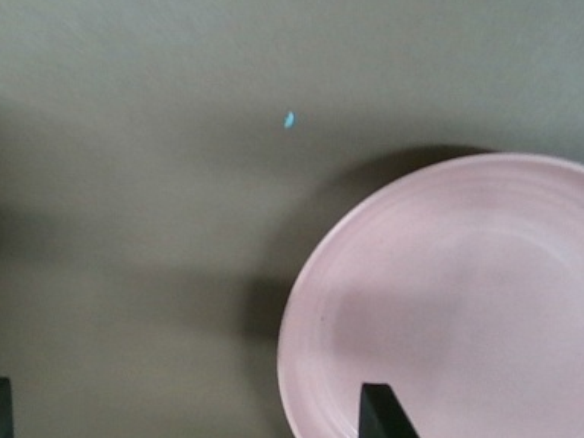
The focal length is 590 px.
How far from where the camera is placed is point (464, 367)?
1.048 ft

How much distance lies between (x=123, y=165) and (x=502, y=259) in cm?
19.3

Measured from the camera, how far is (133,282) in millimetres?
297

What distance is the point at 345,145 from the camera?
286 mm

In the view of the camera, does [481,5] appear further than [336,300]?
No

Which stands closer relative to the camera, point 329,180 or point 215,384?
point 329,180

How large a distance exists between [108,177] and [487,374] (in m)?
0.22

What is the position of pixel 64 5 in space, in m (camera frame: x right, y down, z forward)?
(-0.106, -0.100, 0.260)

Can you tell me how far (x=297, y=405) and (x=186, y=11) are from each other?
199 mm

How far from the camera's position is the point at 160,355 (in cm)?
30.9

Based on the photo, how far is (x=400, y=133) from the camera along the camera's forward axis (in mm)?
286

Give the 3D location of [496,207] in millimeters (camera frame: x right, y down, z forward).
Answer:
(98, -6, 298)

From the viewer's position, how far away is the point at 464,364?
319 millimetres

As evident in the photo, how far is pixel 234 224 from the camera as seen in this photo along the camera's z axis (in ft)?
0.96

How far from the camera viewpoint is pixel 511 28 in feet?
0.91

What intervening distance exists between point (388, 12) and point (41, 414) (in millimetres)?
274
